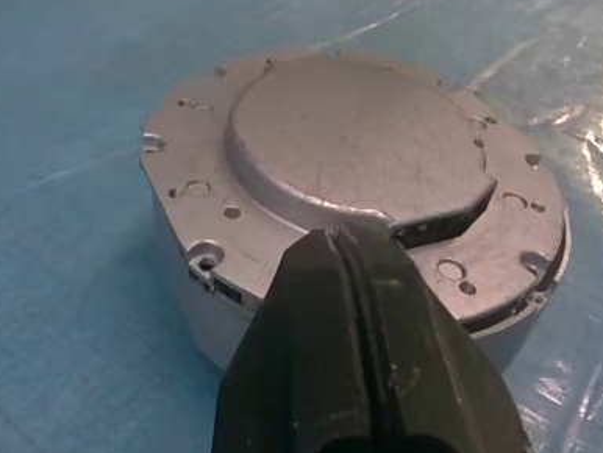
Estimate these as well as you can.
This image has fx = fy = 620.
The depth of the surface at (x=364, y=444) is 6 cm.
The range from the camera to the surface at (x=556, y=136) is 22 cm.
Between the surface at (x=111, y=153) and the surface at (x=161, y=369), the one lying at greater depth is the surface at (x=111, y=153).
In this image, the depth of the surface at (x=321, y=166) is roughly 12 cm.
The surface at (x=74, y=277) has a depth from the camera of 15 cm.
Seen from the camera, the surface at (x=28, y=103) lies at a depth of 21 cm.
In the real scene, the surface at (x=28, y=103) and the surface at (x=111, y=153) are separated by 4 cm, point to point.
